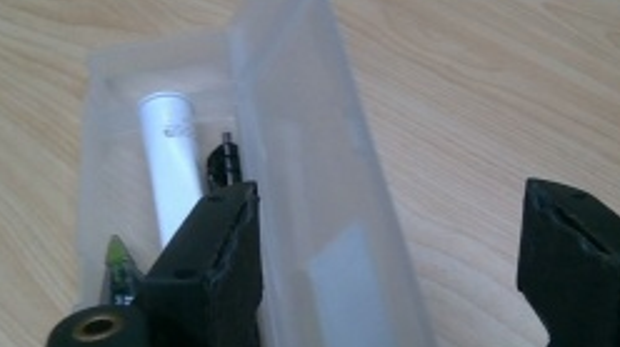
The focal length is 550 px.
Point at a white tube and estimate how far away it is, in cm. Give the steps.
Position in the image: (166, 108)
Edge pixels: (152, 170), (196, 165)
Size in the image = √((196 − 152)² + (170 − 165)²) = 44 px
Real size ≈ 1.9 cm
Distance = focal length × real size ÷ size in the image = 550 × 1.9 ÷ 44 = 23.8 cm
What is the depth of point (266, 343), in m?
0.21
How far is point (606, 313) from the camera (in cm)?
7.3
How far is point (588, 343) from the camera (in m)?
0.08
